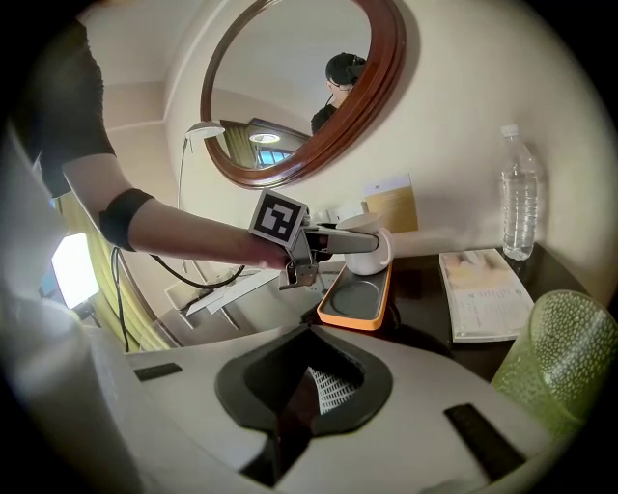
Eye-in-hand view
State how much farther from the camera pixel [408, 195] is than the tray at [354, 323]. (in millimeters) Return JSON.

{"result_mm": 73}

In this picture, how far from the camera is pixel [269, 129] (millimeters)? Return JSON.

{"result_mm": 337}

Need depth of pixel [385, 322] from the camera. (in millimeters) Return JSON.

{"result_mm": 172}

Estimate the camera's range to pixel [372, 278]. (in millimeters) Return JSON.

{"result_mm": 243}

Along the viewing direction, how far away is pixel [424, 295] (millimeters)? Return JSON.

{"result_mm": 183}

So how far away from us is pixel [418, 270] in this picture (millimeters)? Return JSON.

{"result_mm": 238}

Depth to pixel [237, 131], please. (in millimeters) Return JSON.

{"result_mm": 402}

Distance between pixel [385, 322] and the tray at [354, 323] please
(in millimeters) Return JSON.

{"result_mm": 42}

